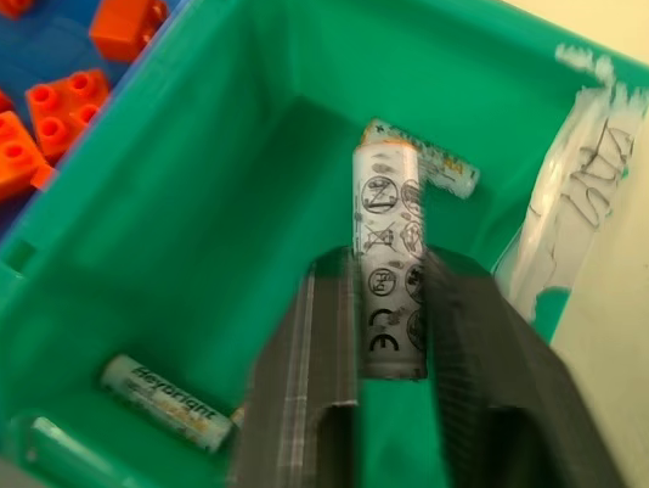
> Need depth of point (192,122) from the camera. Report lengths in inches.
5.8 in.
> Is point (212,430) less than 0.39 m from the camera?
yes
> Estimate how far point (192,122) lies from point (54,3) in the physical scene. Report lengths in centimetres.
Looks like 13.5 cm.
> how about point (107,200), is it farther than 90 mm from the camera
yes
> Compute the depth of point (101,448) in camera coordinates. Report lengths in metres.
It's 0.129 m away.
